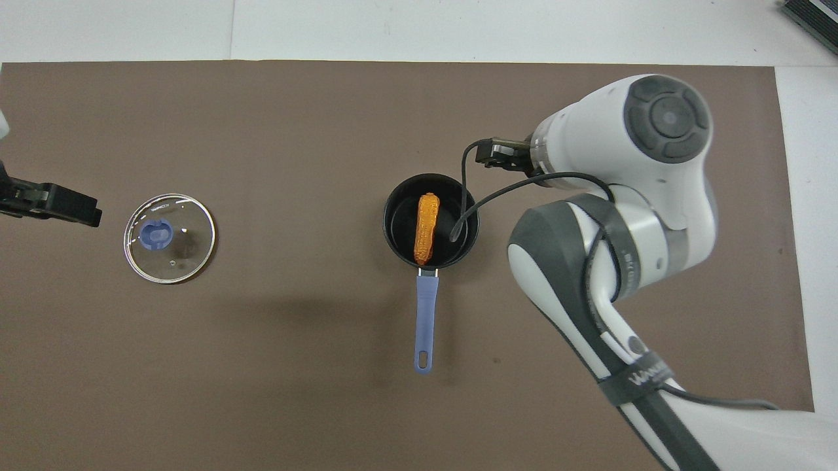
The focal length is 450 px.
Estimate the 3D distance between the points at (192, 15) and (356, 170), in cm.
48.8
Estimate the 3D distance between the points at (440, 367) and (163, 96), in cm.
78.3
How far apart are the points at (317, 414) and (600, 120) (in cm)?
71.6
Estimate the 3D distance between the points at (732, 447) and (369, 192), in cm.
70.3
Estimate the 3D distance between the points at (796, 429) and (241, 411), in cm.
80.5
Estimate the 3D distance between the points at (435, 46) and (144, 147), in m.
0.62
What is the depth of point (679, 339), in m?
0.86
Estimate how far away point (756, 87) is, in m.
0.93
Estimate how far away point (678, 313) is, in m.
0.86
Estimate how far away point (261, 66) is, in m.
0.92
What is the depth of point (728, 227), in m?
0.89
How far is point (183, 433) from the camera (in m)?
0.81
